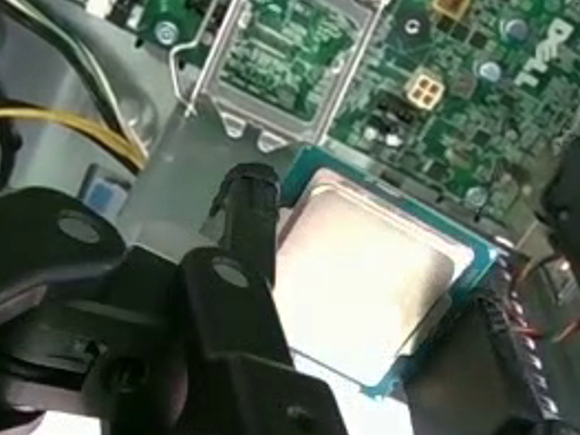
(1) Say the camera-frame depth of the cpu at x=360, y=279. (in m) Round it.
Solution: 0.15 m
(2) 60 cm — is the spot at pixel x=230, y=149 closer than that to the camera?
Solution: yep
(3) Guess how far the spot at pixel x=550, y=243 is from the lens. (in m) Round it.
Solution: 0.31 m
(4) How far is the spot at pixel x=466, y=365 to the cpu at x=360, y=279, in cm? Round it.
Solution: 2 cm
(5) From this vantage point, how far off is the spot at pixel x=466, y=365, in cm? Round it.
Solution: 14 cm
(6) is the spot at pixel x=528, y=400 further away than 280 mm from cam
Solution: nope
